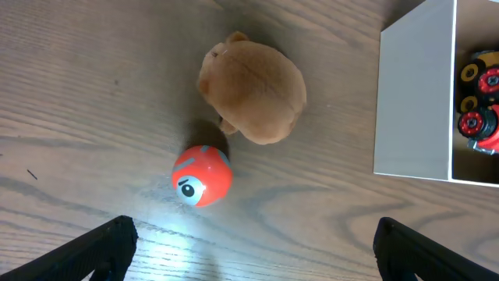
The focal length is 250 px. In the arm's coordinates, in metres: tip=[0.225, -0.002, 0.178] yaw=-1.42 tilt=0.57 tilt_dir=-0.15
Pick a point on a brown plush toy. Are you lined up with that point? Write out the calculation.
Brown plush toy: pixel (252, 84)
Where the gripper would land: (221, 190)
Error right in the picture ≈ 0.022 m
Error up in the picture ≈ 0.092 m
Picture right, in the arm's axes = (cos(yaw), sin(yaw)) = (cos(-1.42), sin(-1.42)) = (0.150, -0.989)
Picture up, in the arm's axes = (-sin(yaw), cos(yaw)) = (0.989, 0.150)
Move = error right · picture right + error up · picture up = 0.022 · (0.150, -0.989) + 0.092 · (0.989, 0.150) = (0.094, -0.008) m
Goal = tip + move = (0.225, -0.002) + (0.094, -0.008) = (0.319, -0.010) m
Length of the move = √(0.094² + (-0.008)²) = 0.094 m
Lined up (within 0.02 m)? 0.094 ≥ 0.02, so no
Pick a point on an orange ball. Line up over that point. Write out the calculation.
Orange ball: pixel (201, 175)
Where the gripper would land: (221, 190)
Error right in the picture ≈ -0.018 m
Error up in the picture ≈ 0.014 m
Picture right, in the arm's axes = (cos(yaw), sin(yaw)) = (cos(-1.42), sin(-1.42)) = (0.150, -0.989)
Picture up, in the arm's axes = (-sin(yaw), cos(yaw)) = (0.989, 0.150)
Move = error right · picture right + error up · picture up = -0.018 · (0.150, -0.989) + 0.014 · (0.989, 0.150) = (0.011, 0.020) m
Goal = tip + move = (0.225, -0.002) + (0.011, 0.020) = (0.236, 0.018) m
Length of the move = √(0.011² + 0.020²) = 0.023 m
Lined up before moving (within 0.02 m)? 0.023 ≥ 0.02, so no
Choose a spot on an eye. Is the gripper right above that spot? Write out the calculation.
Eye: pixel (191, 187)
Where the gripper would land: (221, 190)
Error right in the picture ≈ -0.027 m
Error up in the picture ≈ 0.003 m
Picture right, in the arm's axes = (cos(yaw), sin(yaw)) = (cos(-1.42), sin(-1.42)) = (0.150, -0.989)
Picture up, in the arm's axes = (-sin(yaw), cos(yaw)) = (0.989, 0.150)
Move = error right · picture right + error up · picture up = -0.027 · (0.150, -0.989) + 0.003 · (0.989, 0.150) = (-0.001, 0.027) m
Goal = tip + move = (0.225, -0.002) + (-0.001, 0.027) = (0.224, 0.025) m
Length of the move = √((-0.001)² + 0.027²) = 0.027 m
Lined up (within 0.02 m)? 0.027 ≥ 0.02, so no
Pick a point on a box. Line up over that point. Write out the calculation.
Box: pixel (447, 30)
Where the gripper would land: (221, 190)
Error right in the picture ≈ 0.196 m
Error up in the picture ≈ 0.147 m
Picture right, in the arm's axes = (cos(yaw), sin(yaw)) = (cos(-1.42), sin(-1.42)) = (0.150, -0.989)
Picture up, in the arm's axes = (-sin(yaw), cos(yaw)) = (0.989, 0.150)
Move = error right · picture right + error up · picture up = 0.196 · (0.150, -0.989) + 0.147 · (0.989, 0.150) = (0.175, -0.172) m
Goal = tip + move = (0.225, -0.002) + (0.175, -0.172) = (0.400, -0.174) m
Length of the move = √(0.175² + (-0.172)²) = 0.245 m
Lined up before moving (within 0.02 m)? 0.245 ≥ 0.02, so no
